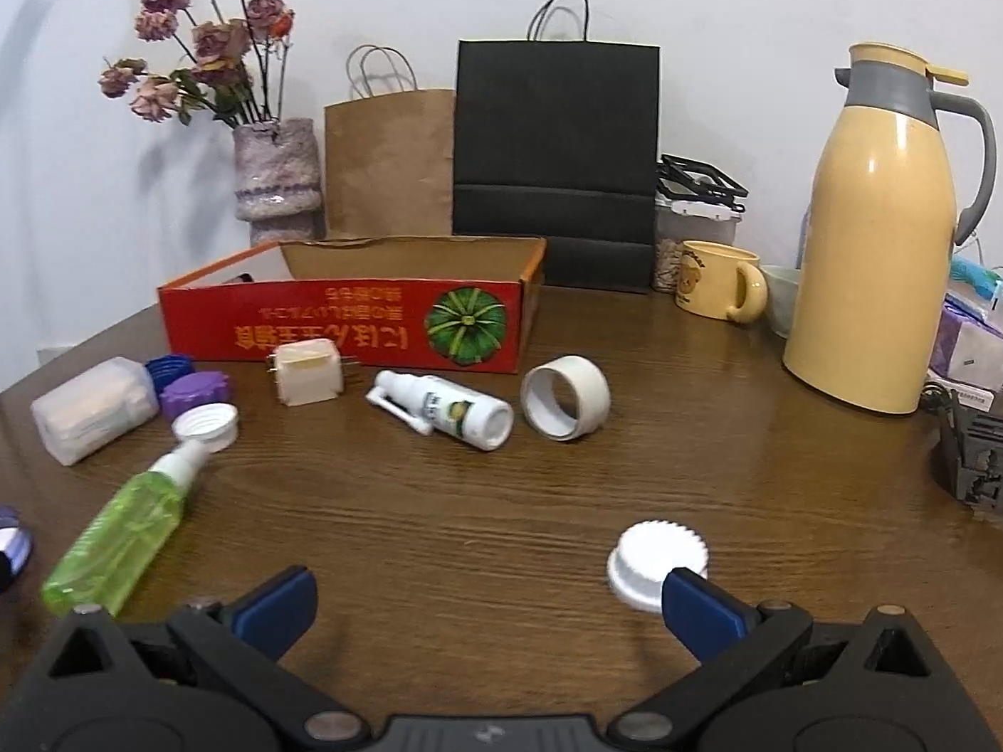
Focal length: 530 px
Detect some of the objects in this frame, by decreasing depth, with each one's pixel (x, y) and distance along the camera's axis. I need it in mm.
1. brown paper bag: [389, 156]; 650 mm
2. clear plastic container: [676, 222]; 594 mm
3. black paper bag: [556, 141]; 567 mm
4. yellow mug: [720, 282]; 531 mm
5. red cardboard box: [418, 303]; 373 mm
6. beige power adapter: [310, 371]; 342 mm
7. purple plastic cap: [191, 390]; 334 mm
8. white plastic cap: [398, 386]; 328 mm
9. yellow thermos jug: [883, 230]; 296 mm
10. white tape roll: [590, 388]; 293 mm
11. white plastic cap: [214, 426]; 292 mm
12. white marker bottle: [483, 421]; 285 mm
13. clear plastic container: [78, 417]; 275 mm
14. white plastic cap: [181, 465]; 243 mm
15. white plastic cap: [641, 562]; 200 mm

